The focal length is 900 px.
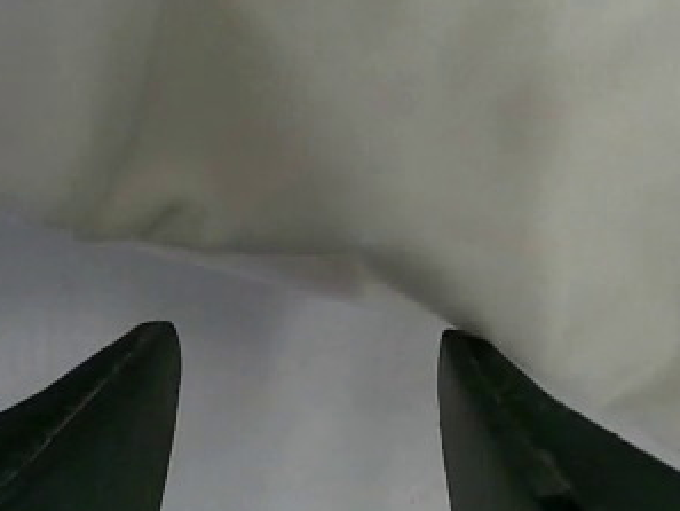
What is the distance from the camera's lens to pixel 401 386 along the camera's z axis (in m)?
0.20

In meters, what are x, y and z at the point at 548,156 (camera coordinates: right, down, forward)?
(0.043, -0.020, 0.186)

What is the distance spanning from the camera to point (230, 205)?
0.17 metres

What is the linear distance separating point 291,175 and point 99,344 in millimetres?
51

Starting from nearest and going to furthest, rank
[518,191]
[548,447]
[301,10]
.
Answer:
[548,447]
[301,10]
[518,191]

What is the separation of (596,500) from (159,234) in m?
0.11

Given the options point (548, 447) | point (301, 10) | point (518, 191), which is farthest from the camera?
point (518, 191)

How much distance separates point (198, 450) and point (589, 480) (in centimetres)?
12.4

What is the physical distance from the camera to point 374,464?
0.671 ft

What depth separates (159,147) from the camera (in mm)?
169

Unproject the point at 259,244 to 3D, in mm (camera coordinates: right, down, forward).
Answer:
(-16, -2, 176)

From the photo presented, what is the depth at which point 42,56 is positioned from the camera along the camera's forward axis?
16.1 centimetres

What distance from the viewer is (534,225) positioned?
18.9 cm

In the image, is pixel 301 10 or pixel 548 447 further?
pixel 301 10

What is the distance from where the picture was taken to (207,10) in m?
0.16

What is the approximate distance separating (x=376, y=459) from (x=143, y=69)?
0.10m

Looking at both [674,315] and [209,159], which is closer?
[209,159]

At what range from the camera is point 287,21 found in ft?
0.54

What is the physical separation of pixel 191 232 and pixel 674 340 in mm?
114

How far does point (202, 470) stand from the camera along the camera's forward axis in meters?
0.20

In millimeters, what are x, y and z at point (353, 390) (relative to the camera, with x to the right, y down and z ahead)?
(3, 29, 195)

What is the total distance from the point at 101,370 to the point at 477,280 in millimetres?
92

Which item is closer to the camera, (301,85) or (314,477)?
(301,85)
